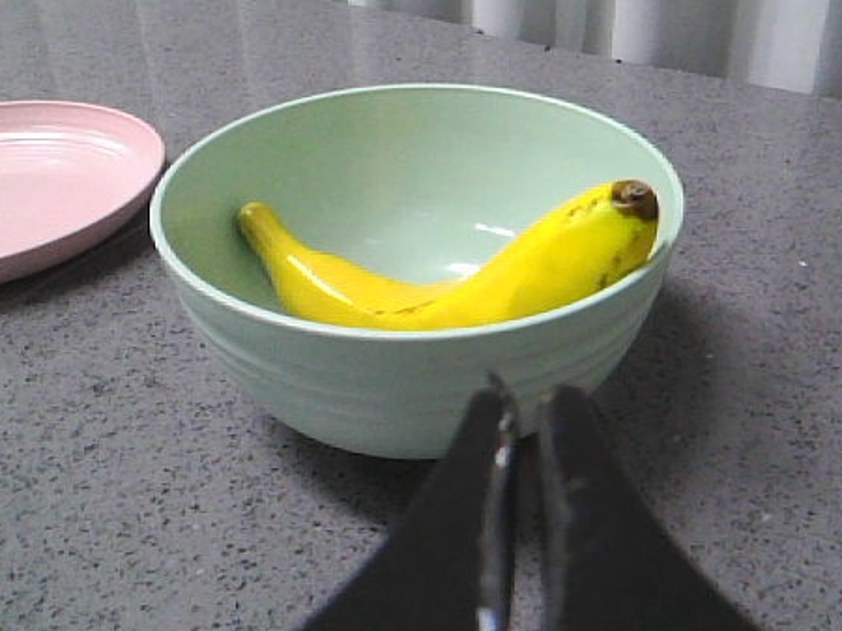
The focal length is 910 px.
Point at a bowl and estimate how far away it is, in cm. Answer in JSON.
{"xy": [412, 180], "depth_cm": 43.3}
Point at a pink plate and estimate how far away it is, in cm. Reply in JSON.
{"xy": [21, 184], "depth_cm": 52.2}
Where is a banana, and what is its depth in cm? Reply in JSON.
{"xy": [592, 240], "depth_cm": 29.5}
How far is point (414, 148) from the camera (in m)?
0.430
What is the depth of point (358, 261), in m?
0.421
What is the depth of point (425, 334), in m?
0.262
